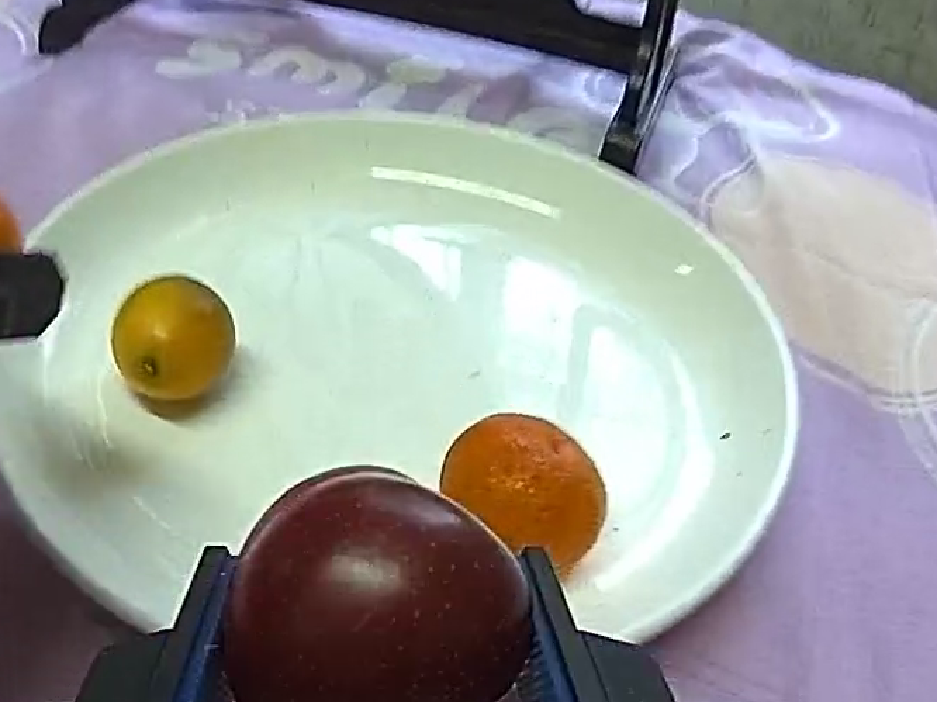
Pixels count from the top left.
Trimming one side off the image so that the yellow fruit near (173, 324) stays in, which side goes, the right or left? right
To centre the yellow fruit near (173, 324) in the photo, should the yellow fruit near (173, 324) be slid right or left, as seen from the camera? right
